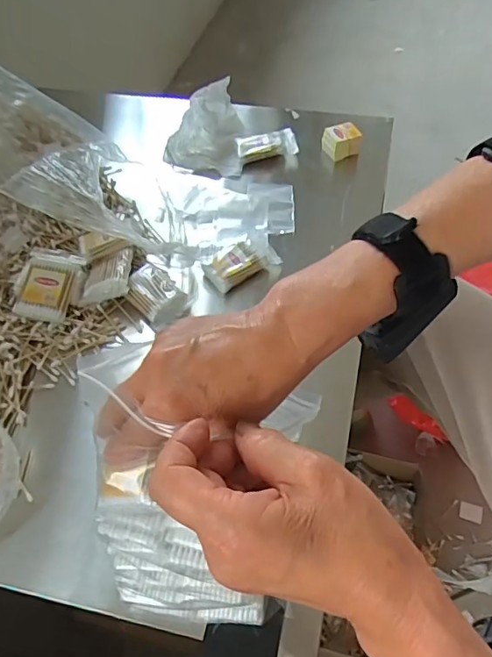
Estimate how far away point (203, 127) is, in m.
0.750
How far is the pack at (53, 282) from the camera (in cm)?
60.5
